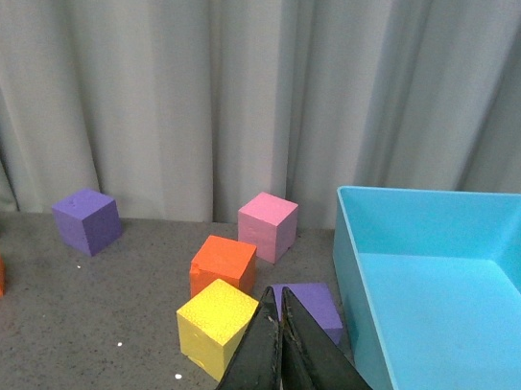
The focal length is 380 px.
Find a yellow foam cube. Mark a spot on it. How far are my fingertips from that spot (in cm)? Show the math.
Where the fingertips would meet: at (266, 297), depth: about 10.0 cm
Yellow foam cube: at (217, 326), depth: about 33.3 cm
Ahead = object depth - fingertip depth = 33.3 - 10.0 = 23.3 cm
Right of the fingertips: about -2.5 cm
Down from the fingertips: about 7.8 cm
Total distance = sqrt(ahead^2 + right^2 + down^2) = sqrt(23.3^2 + (-2.5)^2 + 7.8^2) = 24.7 cm
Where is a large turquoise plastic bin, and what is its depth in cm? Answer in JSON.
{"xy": [448, 294], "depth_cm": 45.7}
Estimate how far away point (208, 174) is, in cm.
56.2
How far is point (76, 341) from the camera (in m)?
0.397
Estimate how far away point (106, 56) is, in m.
0.475
